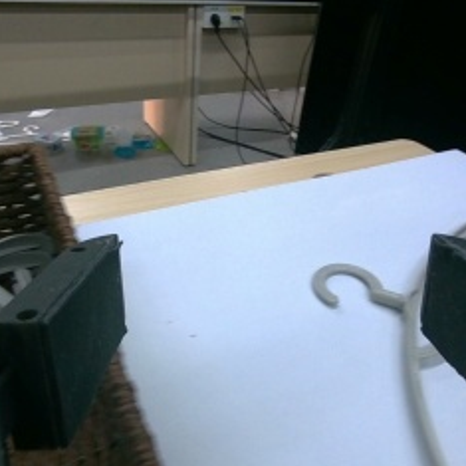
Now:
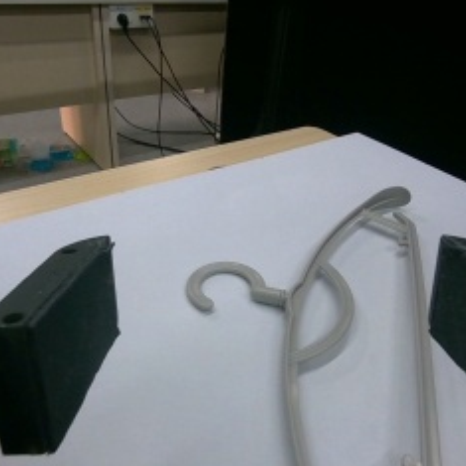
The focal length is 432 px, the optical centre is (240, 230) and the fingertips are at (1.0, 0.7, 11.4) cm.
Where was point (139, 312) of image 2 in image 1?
[268, 303]
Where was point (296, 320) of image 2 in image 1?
[414, 321]
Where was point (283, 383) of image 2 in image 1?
[407, 376]
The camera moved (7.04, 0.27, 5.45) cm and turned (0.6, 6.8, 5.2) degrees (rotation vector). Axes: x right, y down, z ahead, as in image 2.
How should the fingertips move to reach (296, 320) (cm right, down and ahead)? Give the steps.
Match in image 1: (414, 321)
Lens distortion: small
Without the rotation = (414, 321) rotated by (-0.6, -6.8, -5.2) degrees = (365, 309)
Shift in x = 365 - 296 = 69 px
Pixels from centre = 365 - 240 = 125 px
Depth = (focal length * move right - pixels from centre * move ahead) / shift = (432 * 7.04 - 125 * 5.45) / 69 = (3041.28 - 681.25) / 69 = 2360.03 / 69 = 34.2 cm
Right of the camera = (x - centre x) * depth / focal length = (296 - 240) * 34.2 / 432 = 4.4 cm
Down from the camera = (y - centre y) * depth / focal length = (320 - 230) * 34.2 / 432 = 7.1 cm
Offset = (right, down, depth) - fingertips = (4.4, 7.1, 34.2) - (1.0, 0.7, 11.4) = (3.4, 6.4, 22.8) cm
Between the fingers? no
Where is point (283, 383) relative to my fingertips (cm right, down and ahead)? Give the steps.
Match in image 1: (407, 376)
Lens distortion: small
Without the rotation = (407, 376) rotated by (-0.6, -6.8, -5.2) degrees = (363, 362)
Shift in x = 363 - 283 = 80 px
Pixels from centre = 363 - 240 = 123 px
Depth = (focal length * move right - pixels from centre * move ahead) / shift = (432 * 7.04 - 123 * 5.45) / 80 = (3041.28 - 670.35) / 80 = 2370.93 / 80 = 29.6 cm
Right of the camera = (x - centre x) * depth / focal length = (283 - 240) * 29.6 / 432 = 2.9 cm
Down from the camera = (y - centre y) * depth / focal length = (383 - 230) * 29.6 / 432 = 10.5 cm
Offset = (right, down, depth) - fingertips = (2.9, 10.5, 29.6) - (1.0, 0.7, 11.4) = (1.9, 9.8, 18.2) cm
Between the fingers? no
